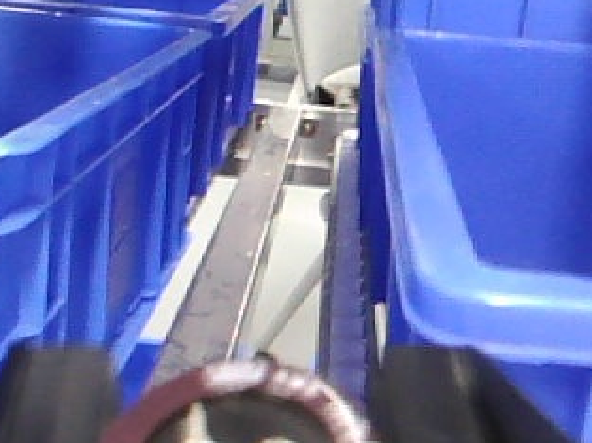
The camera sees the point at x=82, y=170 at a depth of 39.2 centimeters.
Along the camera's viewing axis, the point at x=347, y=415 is 9.4 centimeters out.
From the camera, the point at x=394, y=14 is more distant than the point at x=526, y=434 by 58.8 centimeters.
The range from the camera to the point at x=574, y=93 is 65.8 centimeters.
